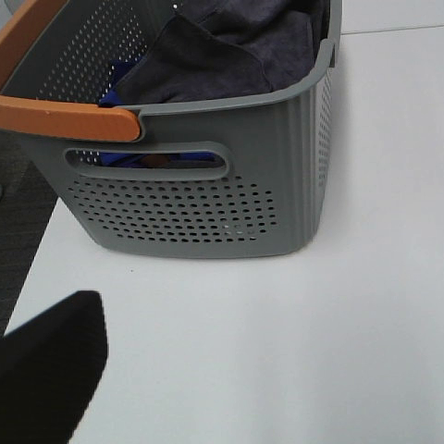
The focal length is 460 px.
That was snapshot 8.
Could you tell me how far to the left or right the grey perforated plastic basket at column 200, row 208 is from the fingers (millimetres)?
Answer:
Close to 66 millimetres to the left.
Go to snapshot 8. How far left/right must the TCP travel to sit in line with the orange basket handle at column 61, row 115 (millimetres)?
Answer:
That's 141 millimetres to the left.
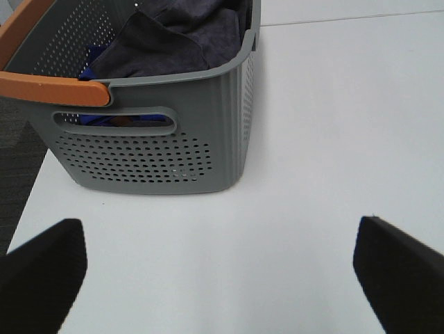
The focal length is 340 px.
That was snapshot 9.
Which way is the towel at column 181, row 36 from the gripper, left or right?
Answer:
My answer: left.
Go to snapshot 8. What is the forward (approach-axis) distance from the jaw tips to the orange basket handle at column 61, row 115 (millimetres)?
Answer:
About 195 millimetres along the axis.
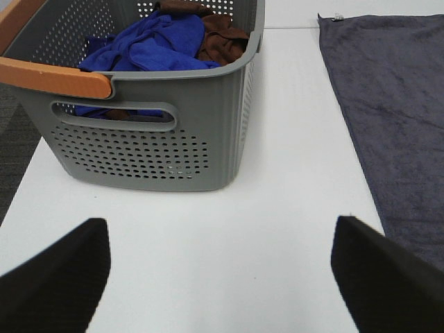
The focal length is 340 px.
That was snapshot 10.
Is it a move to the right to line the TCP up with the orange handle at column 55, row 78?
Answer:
no
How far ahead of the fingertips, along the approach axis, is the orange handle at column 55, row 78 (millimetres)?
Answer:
193 millimetres along the approach axis.
